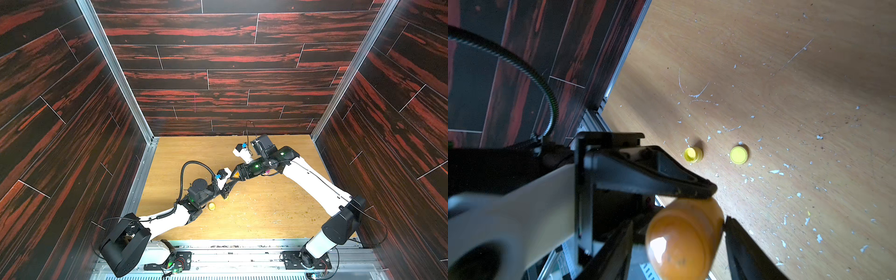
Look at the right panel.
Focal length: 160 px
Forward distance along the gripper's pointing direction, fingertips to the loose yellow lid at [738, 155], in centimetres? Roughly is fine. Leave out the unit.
19
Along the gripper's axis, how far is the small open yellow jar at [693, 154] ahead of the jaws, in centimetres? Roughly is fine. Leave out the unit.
23
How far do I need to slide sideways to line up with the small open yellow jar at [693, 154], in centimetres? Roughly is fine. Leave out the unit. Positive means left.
-4
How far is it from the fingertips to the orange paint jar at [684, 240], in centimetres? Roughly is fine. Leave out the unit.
3
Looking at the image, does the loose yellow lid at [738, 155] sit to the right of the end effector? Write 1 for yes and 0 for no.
1
